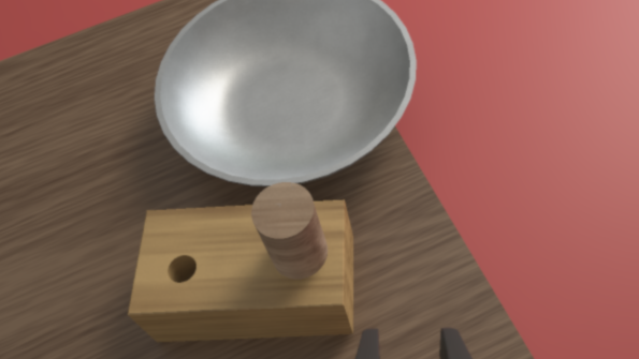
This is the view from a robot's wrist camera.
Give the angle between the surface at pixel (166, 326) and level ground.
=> 90 deg
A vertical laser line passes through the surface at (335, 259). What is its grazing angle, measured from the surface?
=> 90 deg
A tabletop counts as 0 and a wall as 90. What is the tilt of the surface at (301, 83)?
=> 0 deg
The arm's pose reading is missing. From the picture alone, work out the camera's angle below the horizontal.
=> 59 deg
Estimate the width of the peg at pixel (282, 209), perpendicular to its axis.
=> 1 in
